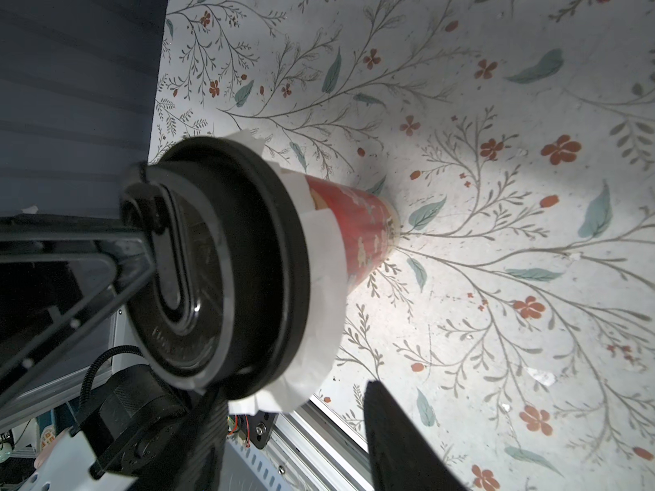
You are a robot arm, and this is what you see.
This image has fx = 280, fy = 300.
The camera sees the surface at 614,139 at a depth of 0.174m.
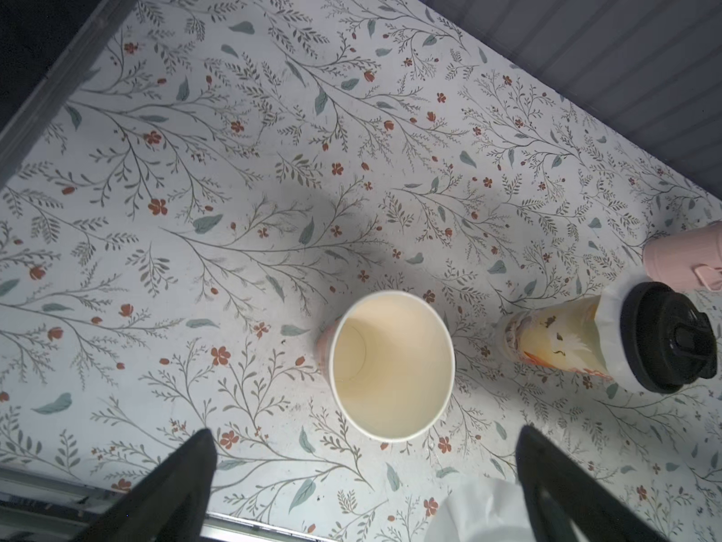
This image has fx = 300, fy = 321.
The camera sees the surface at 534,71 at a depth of 0.540m.
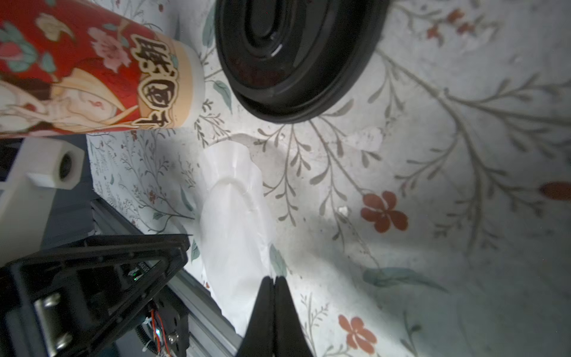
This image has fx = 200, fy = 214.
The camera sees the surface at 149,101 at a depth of 0.123m.
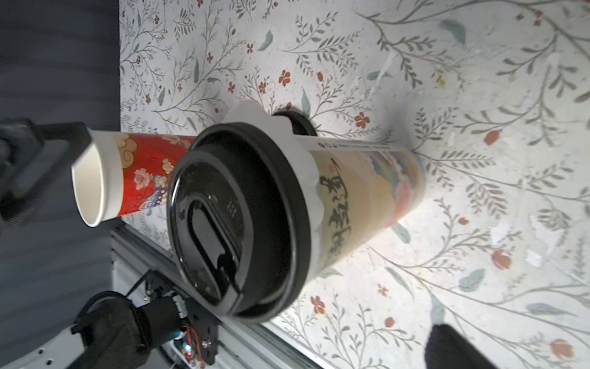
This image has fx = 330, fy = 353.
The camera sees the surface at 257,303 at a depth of 0.150m.
